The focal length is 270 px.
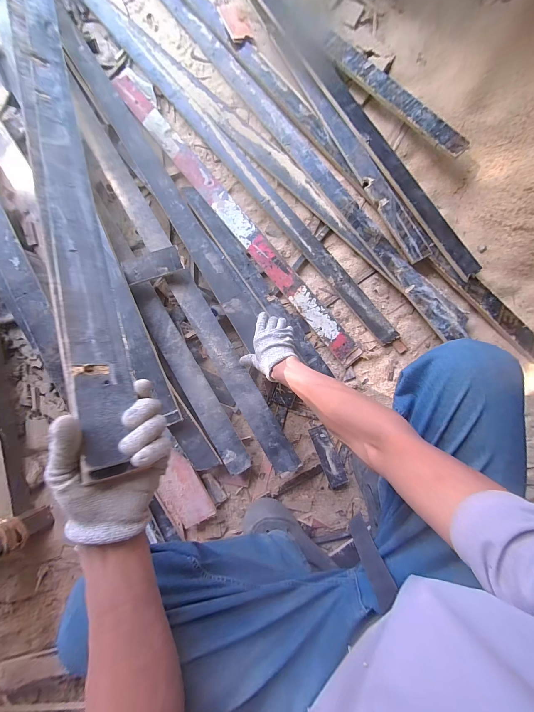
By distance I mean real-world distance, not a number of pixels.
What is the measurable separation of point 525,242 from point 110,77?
1.209 meters

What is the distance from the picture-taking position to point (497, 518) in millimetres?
198

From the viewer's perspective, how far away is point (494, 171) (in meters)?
0.653

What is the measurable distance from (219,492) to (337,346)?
49.3 cm

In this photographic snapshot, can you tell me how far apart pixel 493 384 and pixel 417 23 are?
94.7 cm

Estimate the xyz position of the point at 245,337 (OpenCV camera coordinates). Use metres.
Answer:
(-0.055, -0.048, 0.696)

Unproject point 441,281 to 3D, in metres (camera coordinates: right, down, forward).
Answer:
(0.438, -0.187, 0.682)

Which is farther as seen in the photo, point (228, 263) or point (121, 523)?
point (228, 263)

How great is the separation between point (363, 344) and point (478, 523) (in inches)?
20.83

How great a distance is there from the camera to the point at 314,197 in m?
0.713

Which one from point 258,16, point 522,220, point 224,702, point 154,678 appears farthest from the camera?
point 258,16

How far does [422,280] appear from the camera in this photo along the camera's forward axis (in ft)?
2.164

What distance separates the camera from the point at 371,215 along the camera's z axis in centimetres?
71.2

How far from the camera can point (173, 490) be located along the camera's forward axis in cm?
71.0

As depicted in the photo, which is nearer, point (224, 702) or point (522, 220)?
point (224, 702)

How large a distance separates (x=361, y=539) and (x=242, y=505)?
357 mm

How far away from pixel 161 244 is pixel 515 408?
0.786 meters

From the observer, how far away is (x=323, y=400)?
430mm

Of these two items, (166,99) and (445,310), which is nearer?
(445,310)

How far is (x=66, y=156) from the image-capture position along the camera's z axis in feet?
1.478

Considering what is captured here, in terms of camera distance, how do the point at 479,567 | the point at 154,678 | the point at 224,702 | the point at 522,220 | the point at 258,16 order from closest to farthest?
the point at 479,567 → the point at 154,678 → the point at 224,702 → the point at 522,220 → the point at 258,16

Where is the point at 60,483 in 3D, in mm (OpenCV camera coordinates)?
(-203, 125, 269)

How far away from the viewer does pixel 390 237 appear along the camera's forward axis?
692 mm
